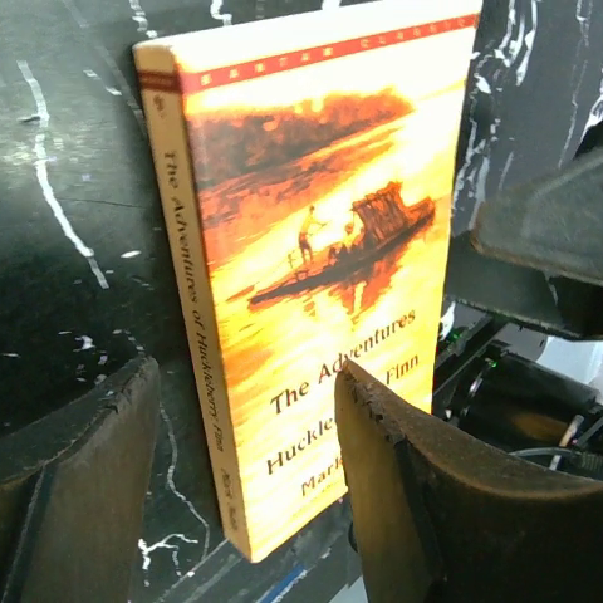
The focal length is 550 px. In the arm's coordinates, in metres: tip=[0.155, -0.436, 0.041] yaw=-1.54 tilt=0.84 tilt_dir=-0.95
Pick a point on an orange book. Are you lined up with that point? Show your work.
Orange book: pixel (304, 103)
Going straight down, the gripper lands at: (231, 363)
Offset right in the image ≈ 0.022 m
Offset up in the image ≈ 0.067 m
Image right, in the arm's axes = (cos(yaw), sin(yaw)) = (cos(-1.54), sin(-1.54)) = (0.031, -1.000)
Image up, in the arm's axes = (-sin(yaw), cos(yaw)) = (1.000, 0.031)
Move = offset right * image right + offset up * image up = 0.022 * (0.031, -1.000) + 0.067 * (1.000, 0.031) = (0.068, -0.020) m
Goal = tip + move = (0.155, -0.436) + (0.068, -0.020) = (0.223, -0.456) m
Distance to move = sqrt(0.068^2 + (-0.020)^2) = 0.071 m
Lined up (within 0.02 m)? 0.071 >= 0.02, so no
